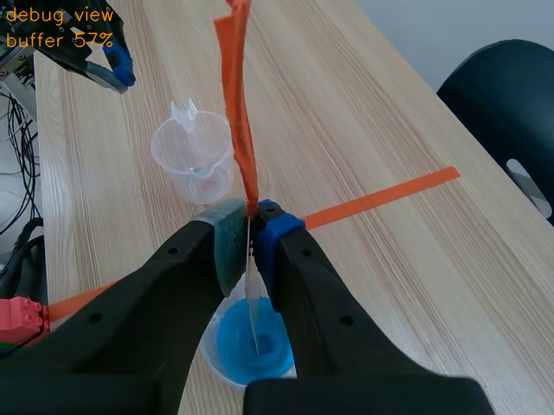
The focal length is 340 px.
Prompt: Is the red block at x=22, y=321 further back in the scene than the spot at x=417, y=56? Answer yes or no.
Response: No

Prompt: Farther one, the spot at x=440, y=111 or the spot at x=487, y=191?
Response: The spot at x=440, y=111

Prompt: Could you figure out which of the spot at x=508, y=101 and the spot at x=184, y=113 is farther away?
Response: The spot at x=508, y=101

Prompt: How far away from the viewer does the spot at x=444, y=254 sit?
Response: 406 millimeters

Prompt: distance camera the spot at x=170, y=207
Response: 443 millimeters

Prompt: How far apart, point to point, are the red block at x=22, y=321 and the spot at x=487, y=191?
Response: 562 millimeters

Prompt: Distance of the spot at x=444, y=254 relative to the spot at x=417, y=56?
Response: 831 millimeters

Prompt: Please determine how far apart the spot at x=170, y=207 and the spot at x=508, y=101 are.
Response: 526 millimeters

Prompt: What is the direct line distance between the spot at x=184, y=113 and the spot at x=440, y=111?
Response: 384 millimeters

